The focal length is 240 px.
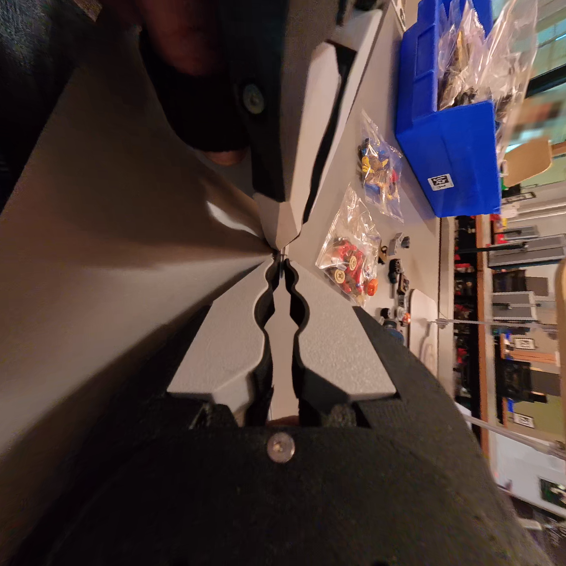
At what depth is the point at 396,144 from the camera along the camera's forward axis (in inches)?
13.25

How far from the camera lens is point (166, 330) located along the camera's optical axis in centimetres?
10.5

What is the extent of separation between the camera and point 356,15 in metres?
0.077

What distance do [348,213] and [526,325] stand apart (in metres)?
0.362

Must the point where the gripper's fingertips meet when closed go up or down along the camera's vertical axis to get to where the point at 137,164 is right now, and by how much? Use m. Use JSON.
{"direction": "up", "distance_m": 0.034}

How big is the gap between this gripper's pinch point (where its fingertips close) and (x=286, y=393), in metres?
0.089

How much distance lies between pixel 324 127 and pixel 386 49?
0.374m

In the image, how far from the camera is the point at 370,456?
0.048 m

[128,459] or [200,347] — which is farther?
[200,347]

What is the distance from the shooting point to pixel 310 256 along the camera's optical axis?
184 millimetres

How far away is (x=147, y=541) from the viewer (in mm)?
38

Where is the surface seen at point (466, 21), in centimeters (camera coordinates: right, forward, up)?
(24.5, 31.7, 35.0)

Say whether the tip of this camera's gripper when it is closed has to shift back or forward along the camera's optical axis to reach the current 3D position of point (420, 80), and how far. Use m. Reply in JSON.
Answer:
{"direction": "forward", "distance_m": 0.153}

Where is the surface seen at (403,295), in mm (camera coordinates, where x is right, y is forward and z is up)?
(163, 322, -17)

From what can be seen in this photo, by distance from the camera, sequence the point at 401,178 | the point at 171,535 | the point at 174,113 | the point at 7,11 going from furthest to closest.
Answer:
the point at 401,178, the point at 7,11, the point at 174,113, the point at 171,535

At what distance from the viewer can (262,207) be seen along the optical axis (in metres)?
0.099

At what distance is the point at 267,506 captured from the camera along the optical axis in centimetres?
4.2

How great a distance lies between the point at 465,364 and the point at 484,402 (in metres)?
3.361

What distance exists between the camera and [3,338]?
0.072m

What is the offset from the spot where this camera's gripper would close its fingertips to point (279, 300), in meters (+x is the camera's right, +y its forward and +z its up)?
(-0.003, 0.005, -0.026)

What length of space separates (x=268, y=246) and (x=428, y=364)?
362mm

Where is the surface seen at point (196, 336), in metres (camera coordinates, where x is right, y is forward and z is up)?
(-0.029, 0.080, -0.018)

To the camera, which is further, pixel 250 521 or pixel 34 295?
pixel 34 295

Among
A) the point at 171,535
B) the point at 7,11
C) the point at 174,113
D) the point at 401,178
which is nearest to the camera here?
the point at 171,535

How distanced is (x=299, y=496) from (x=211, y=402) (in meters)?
0.030

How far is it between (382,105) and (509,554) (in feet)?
1.280

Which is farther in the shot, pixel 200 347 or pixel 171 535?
pixel 200 347
